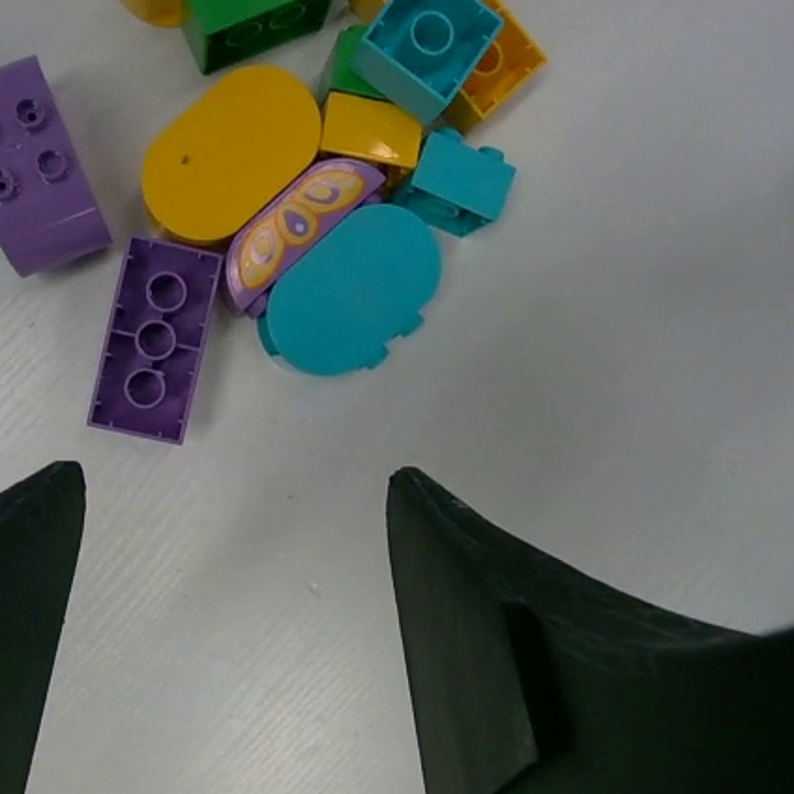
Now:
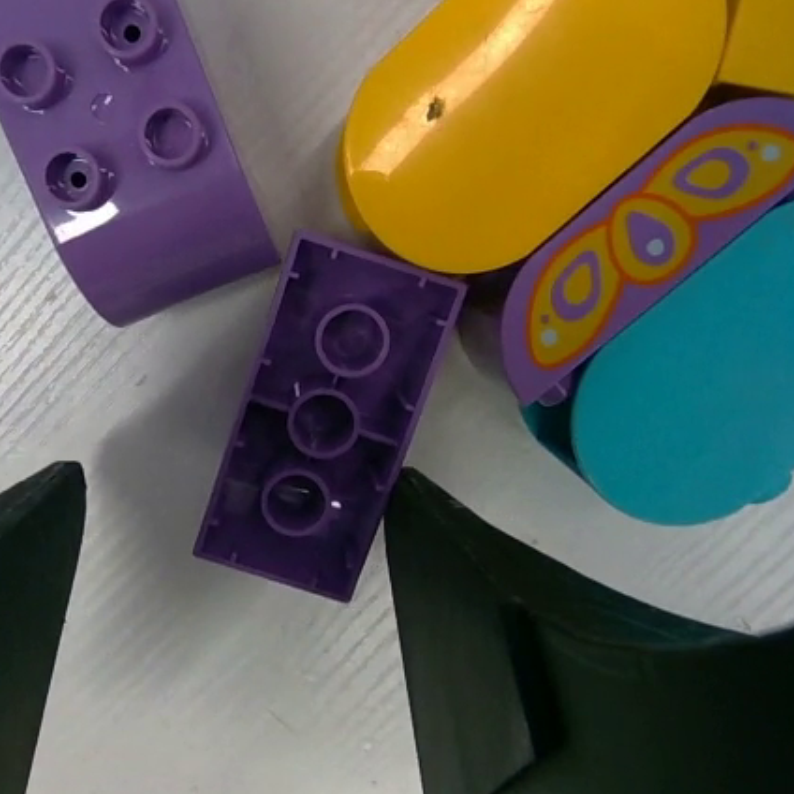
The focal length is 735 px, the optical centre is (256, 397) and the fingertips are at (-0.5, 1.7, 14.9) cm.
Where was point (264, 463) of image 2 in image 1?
[124, 367]
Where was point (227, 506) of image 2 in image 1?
[104, 393]
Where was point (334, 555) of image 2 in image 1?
[170, 416]
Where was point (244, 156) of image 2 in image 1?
[91, 181]
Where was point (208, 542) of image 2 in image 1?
[96, 415]
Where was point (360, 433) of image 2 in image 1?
[176, 345]
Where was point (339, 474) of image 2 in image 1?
[168, 370]
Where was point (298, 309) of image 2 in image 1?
[135, 279]
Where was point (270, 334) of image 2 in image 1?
[120, 292]
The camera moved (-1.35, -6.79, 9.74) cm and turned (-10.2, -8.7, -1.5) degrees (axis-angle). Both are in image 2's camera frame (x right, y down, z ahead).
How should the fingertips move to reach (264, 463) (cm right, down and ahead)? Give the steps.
Same point in image 1: (124, 367)
Lens distortion: small
With the camera's turn undone = (124, 367) rotated by (10.2, 8.7, 1.5) degrees = (238, 233)
Parallax in y = 233 − 463 = -230 px
Pixels from centre = 233 − 397 = -164 px
Depth = (focal length × move down − pixels from centre × move ahead) / parallax = (735 × (-6.79) − (-164) × 9.74) / (-230) = (-4990.65 − (-1597.36)) / (-230) = -3393.29 / (-230) = 14.8 cm
Right of the camera = (x − centre x) × depth / focal length = (264 − 256) × 14.8 / 735 = 0.2 cm
Down from the camera = (y − centre y) × depth / focal length = (463 − 397) × 14.8 / 735 = 1.3 cm
From the fingertips = (right, down, depth) − fingertips = (0.2, 1.3, 14.8) − (-0.5, 1.7, 14.9) = (0.7, -0.4, -0.1) cm
Would the fingertips close on that exact spot? yes
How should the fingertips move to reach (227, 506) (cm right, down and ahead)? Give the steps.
Same point in image 1: (104, 393)
Lens distortion: small
With the camera's turn undone = (104, 393) rotated by (10.2, 8.7, 1.5) degrees = (218, 259)
Parallax in y = 259 − 506 = -247 px
Pixels from centre = 259 − 397 = -138 px
Depth = (focal length × move down − pixels from centre × move ahead) / parallax = (735 × (-6.79) − (-138) × 9.74) / (-247) = (-4990.65 − (-1344.12)) / (-247) = -3646.53 / (-247) = 14.8 cm
Right of the camera = (x − centre x) × depth / focal length = (227 − 256) × 14.8 / 735 = -0.6 cm
Down from the camera = (y − centre y) × depth / focal length = (506 − 397) × 14.8 / 735 = 2.2 cm
From the fingertips = (right, down, depth) − fingertips = (-0.6, 2.2, 14.8) − (-0.5, 1.7, 14.9) = (-0.1, 0.5, -0.1) cm
Would the fingertips close on that exact spot? yes
